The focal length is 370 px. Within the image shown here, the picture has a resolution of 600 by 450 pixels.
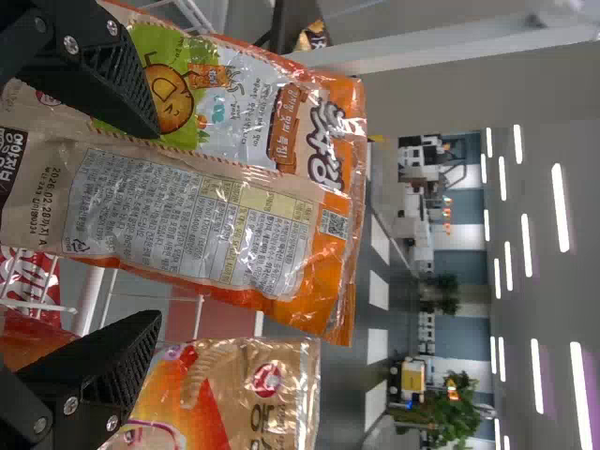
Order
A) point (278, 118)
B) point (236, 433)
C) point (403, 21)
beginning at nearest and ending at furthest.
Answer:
point (236, 433)
point (278, 118)
point (403, 21)

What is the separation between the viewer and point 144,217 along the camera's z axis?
0.572 feet

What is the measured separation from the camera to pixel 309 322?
202mm

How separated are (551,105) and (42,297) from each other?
2275mm

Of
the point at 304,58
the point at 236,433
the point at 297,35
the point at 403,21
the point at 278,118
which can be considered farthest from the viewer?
the point at 403,21

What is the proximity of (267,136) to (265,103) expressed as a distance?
0.76 inches

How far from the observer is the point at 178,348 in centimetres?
17.1

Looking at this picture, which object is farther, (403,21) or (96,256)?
(403,21)

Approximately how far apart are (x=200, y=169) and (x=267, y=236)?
0.048 meters

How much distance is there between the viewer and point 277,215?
0.632 feet

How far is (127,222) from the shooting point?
6.81 inches

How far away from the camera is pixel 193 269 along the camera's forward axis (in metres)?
0.182

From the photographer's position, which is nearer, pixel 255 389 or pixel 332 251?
pixel 255 389

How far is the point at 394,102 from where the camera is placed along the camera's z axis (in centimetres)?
196.4

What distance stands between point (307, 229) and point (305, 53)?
133 mm

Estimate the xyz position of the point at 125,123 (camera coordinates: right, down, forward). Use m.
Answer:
(-0.070, -0.039, 0.144)

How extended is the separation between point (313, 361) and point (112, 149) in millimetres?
145

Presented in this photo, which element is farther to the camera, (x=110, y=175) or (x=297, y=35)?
(x=297, y=35)

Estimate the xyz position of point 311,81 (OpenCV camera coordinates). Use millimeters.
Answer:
(5, -86, 223)

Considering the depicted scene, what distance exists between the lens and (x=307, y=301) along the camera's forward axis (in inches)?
7.90

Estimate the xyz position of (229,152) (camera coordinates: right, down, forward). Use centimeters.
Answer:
(-3.8, -3.6, 18.9)

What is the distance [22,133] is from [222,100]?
9.2 centimetres

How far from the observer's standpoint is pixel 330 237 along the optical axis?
204mm
